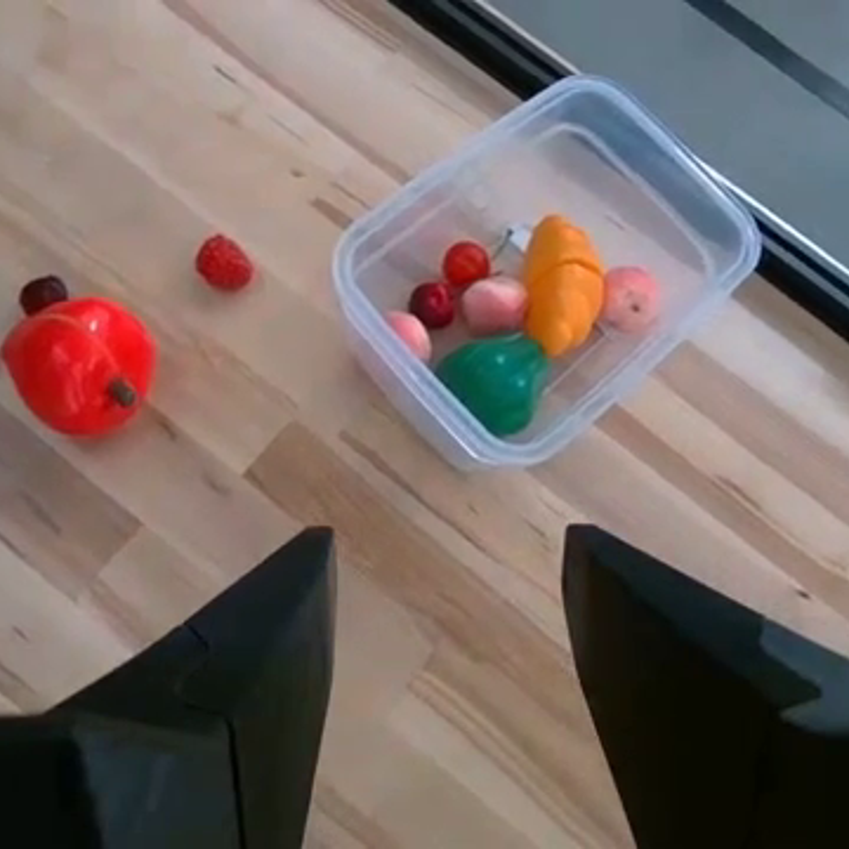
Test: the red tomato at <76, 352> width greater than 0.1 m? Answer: No
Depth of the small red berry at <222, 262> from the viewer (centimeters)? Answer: The small red berry at <222, 262> sits about 36.7 cm away.
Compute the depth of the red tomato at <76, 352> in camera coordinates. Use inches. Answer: The red tomato at <76, 352> sits about 12.2 in away.
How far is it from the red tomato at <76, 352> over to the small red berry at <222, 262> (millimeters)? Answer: roughly 89 mm
